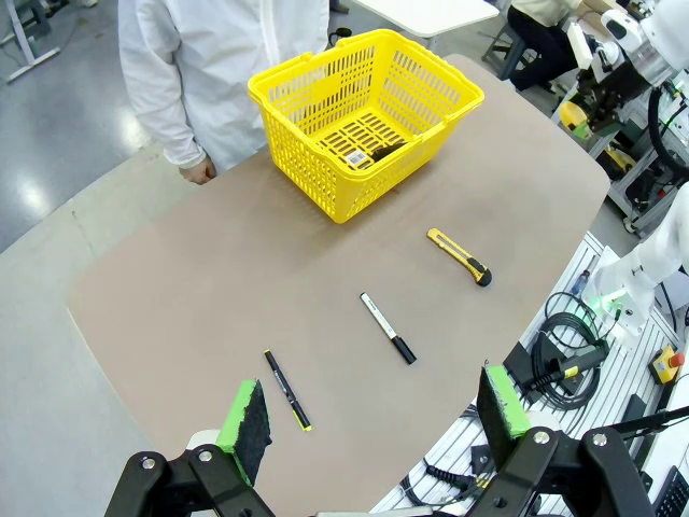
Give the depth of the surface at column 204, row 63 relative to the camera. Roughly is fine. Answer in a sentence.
That's 64 centimetres.
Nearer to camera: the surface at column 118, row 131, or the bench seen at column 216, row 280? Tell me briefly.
Looks like the bench seen at column 216, row 280.
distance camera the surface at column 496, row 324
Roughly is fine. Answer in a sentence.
That's 66 centimetres.
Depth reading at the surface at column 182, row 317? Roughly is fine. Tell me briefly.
Looks like 57 centimetres.
